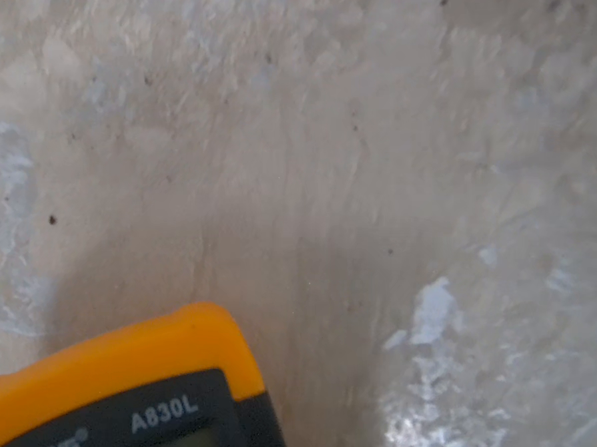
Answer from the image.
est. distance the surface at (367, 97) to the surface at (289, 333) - 59 mm.
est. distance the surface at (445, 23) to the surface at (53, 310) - 122 mm.
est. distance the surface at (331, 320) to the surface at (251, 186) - 39 mm.
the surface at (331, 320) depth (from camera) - 123 mm.
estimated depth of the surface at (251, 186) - 121 mm.
